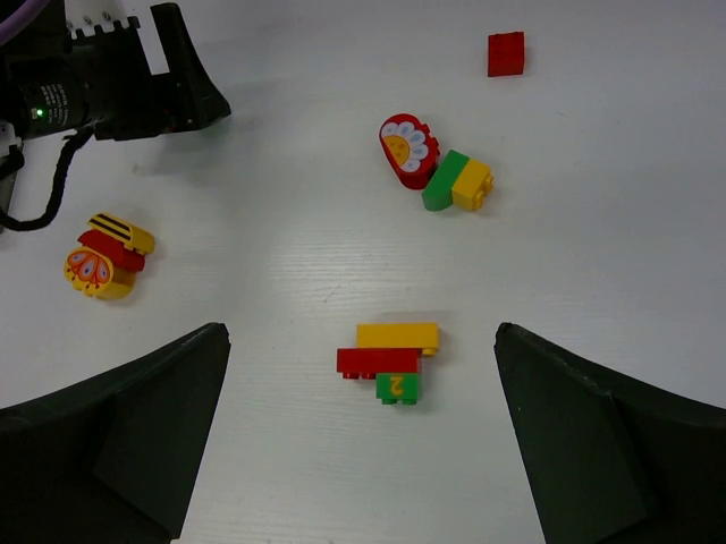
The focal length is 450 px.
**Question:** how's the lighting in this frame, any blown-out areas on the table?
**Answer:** Lighting is soft and a bit dim, with no blown-out areas on the table.

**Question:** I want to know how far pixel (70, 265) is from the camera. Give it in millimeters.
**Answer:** 440 millimetres or so.

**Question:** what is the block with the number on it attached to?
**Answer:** It's attached to a long red brick, which has a yellow brick on its other side.

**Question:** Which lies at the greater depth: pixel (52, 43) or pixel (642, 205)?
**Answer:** It would be pixel (642, 205).

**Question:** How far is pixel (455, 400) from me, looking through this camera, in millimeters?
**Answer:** About 352 millimetres from the camera.

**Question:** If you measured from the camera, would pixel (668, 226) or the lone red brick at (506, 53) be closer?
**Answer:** Going with pixel (668, 226).

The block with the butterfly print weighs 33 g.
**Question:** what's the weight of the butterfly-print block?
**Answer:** 33 g

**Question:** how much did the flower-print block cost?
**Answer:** Can't tell, the photo doesn't show what it cost.

